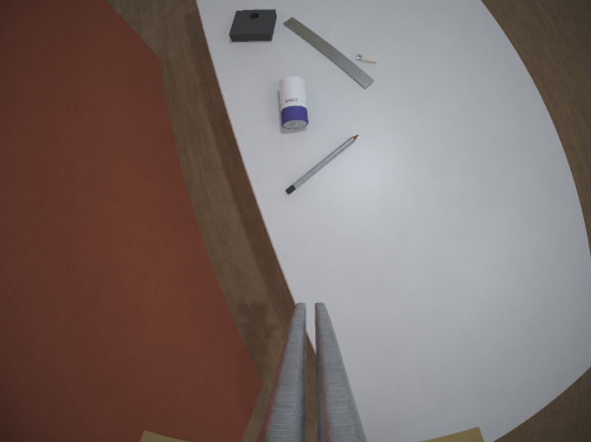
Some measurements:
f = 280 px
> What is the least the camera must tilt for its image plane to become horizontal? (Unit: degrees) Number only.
5
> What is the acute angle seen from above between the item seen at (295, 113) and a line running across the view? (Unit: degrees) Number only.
85
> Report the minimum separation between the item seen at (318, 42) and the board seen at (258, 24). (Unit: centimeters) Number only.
1.3
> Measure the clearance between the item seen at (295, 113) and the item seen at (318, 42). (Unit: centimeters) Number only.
5.8
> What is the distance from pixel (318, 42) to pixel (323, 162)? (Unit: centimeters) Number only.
18.4
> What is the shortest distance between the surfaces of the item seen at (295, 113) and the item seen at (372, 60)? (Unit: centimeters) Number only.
8.8
